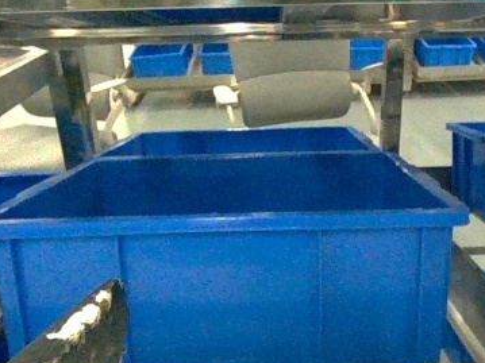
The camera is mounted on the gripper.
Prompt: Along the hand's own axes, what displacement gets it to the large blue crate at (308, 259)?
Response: 0.8 cm left / 26.5 cm down / 32.8 cm forward

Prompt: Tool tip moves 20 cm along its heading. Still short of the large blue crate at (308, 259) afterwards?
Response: yes

